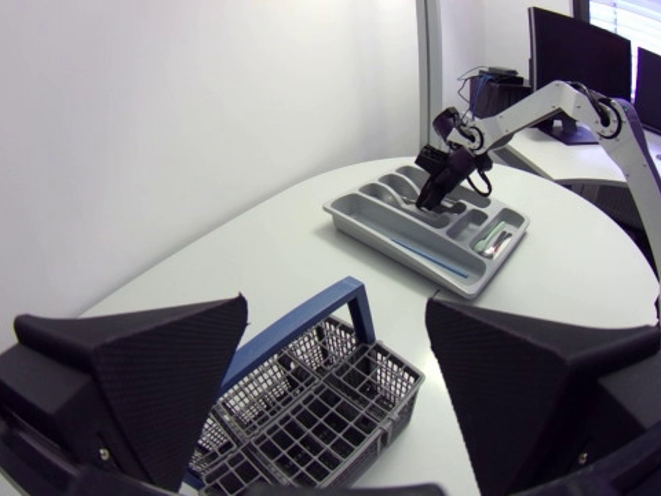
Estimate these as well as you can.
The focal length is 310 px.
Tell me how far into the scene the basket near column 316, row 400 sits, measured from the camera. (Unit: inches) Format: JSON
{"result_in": 10.1}
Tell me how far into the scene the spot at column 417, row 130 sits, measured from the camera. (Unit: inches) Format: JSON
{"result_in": 50.4}
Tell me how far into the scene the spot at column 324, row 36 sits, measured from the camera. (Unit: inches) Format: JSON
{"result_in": 29.6}
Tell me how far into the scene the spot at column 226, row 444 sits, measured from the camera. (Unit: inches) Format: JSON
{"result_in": 8.9}
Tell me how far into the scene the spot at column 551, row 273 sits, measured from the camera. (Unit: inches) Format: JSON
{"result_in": 18.7}
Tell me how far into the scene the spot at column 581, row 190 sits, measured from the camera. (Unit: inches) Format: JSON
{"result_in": 61.9}
